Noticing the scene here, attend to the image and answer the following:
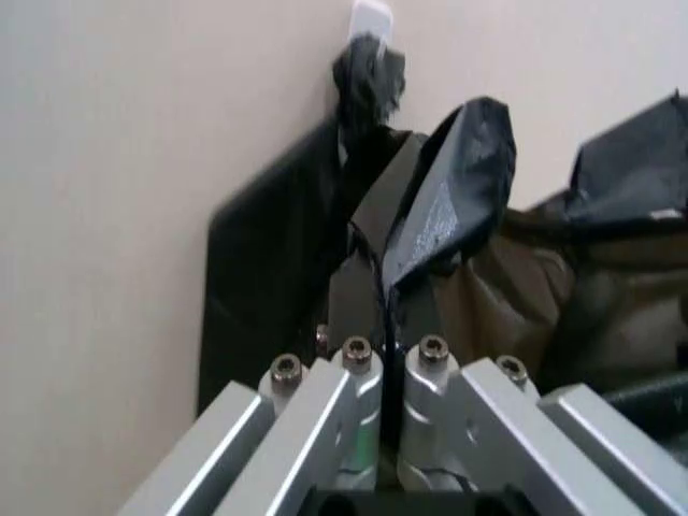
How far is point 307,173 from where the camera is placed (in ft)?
1.25

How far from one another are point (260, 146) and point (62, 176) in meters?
0.19

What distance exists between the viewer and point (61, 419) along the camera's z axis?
15.75 inches

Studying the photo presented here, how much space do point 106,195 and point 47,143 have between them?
0.182 feet

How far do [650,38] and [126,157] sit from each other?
64.8 cm

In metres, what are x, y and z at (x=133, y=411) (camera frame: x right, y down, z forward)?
(-0.257, 0.140, 0.429)

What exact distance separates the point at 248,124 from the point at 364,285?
30.8cm

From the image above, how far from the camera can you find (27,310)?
353 millimetres

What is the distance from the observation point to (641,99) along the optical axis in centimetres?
48.1

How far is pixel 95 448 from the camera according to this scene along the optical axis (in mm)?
426

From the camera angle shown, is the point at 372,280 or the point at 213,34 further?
the point at 213,34

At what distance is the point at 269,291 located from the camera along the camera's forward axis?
41.4 centimetres

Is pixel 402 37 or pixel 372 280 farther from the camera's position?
pixel 402 37

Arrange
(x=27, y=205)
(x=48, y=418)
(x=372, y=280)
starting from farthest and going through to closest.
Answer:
(x=48, y=418)
(x=27, y=205)
(x=372, y=280)

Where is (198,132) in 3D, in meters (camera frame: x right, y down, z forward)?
(-0.149, -0.099, 0.363)

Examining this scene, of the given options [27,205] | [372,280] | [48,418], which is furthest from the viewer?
[48,418]

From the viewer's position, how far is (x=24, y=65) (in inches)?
11.69

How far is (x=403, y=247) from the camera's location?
0.12 meters

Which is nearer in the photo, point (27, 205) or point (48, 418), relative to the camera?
point (27, 205)

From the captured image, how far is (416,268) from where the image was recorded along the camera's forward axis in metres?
0.12

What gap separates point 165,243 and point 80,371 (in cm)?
14.8

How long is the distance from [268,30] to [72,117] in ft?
0.64

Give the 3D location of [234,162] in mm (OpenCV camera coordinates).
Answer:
(-117, -80, 385)
